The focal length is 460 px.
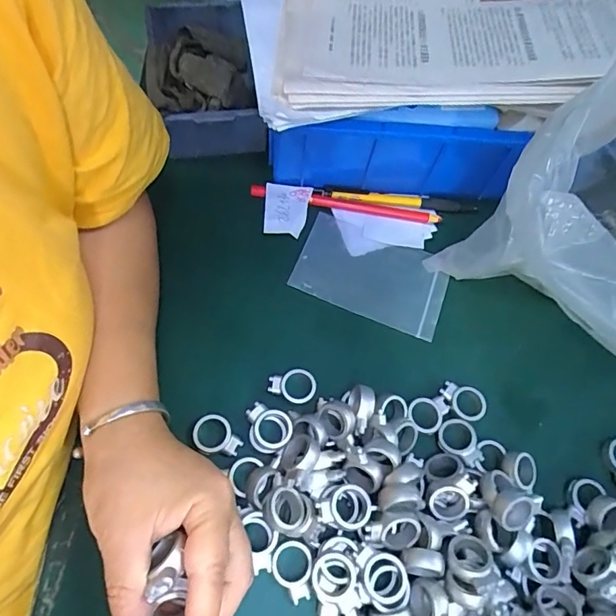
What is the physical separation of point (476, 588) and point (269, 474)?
13.7cm

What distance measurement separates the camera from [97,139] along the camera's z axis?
0.779 ft

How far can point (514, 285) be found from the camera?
15.74 inches

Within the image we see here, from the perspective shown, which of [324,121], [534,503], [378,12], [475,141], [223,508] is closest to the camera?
[223,508]

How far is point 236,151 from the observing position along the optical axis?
1.440 ft

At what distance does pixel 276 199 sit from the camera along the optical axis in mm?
409

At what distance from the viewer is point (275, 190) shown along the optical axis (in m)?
0.41

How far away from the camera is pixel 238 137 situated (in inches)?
16.54

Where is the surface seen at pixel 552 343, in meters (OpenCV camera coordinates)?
(0.201, 0.029, 0.379)

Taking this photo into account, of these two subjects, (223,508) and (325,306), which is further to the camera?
(325,306)

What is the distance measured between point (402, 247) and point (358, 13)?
204 mm

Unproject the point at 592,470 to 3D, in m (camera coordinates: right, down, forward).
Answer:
(0.207, 0.118, 0.337)

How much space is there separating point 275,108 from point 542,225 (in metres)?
0.20

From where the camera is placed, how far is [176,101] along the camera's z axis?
15.26 inches

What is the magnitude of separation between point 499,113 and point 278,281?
210 millimetres

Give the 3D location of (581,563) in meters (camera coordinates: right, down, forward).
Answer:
(0.175, 0.163, 0.296)

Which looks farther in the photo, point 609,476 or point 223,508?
point 609,476

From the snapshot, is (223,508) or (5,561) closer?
(223,508)

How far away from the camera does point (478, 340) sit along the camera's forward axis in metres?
0.37

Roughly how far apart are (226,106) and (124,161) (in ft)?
0.52

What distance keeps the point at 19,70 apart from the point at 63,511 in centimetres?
25.3

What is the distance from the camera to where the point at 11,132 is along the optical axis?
7.46 inches

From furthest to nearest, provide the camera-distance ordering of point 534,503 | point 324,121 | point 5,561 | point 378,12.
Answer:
1. point 378,12
2. point 324,121
3. point 534,503
4. point 5,561
